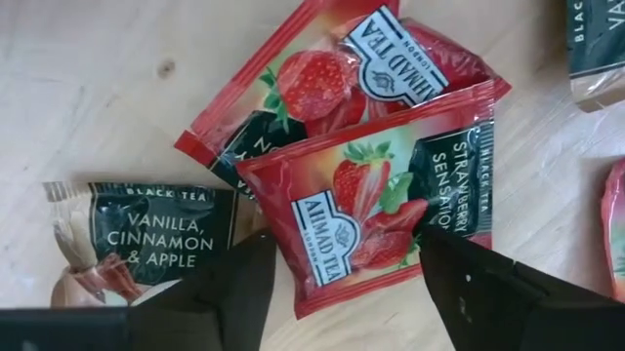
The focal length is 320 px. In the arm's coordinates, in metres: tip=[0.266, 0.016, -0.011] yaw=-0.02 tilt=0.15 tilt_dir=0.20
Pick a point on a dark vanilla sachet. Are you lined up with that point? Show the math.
Dark vanilla sachet: pixel (146, 239)
Spot straight below the gripper: (344, 233)
Error right in the image: about -0.061 m
Error up in the image: about 0.008 m
Image right, in the arm's axes = (cos(yaw), sin(yaw)) = (cos(-0.02), sin(-0.02)) = (1.000, -0.020)
Image up, in the arm's axes = (-sin(yaw), cos(yaw)) = (0.020, 1.000)
Move = error right * image right + error up * image up = -0.061 * (1.000, -0.020) + 0.008 * (0.020, 1.000) = (-0.061, 0.009) m
Target = tip + move = (0.266, 0.016) + (-0.061, 0.009) = (0.205, 0.025) m
Distance to move = sqrt((-0.061)^2 + 0.009^2) = 0.062 m
Lined up (within 0.02 m)? 0.062 >= 0.02, so no
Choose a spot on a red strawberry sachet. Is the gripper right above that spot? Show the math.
Red strawberry sachet: pixel (376, 211)
Spot straight below the gripper: (344, 233)
Error right in the image: about 0.006 m
Error up in the image: about 0.014 m
Image right, in the arm's axes = (cos(yaw), sin(yaw)) = (cos(-0.02), sin(-0.02)) = (1.000, -0.020)
Image up, in the arm's axes = (-sin(yaw), cos(yaw)) = (0.020, 1.000)
Move = error right * image right + error up * image up = 0.006 * (1.000, -0.020) + 0.014 * (0.020, 1.000) = (0.006, 0.014) m
Target = tip + move = (0.266, 0.016) + (0.006, 0.014) = (0.272, 0.030) m
Distance to move = sqrt(0.006^2 + 0.014^2) = 0.015 m
Lined up (within 0.02 m)? 0.015 < 0.02, so yes
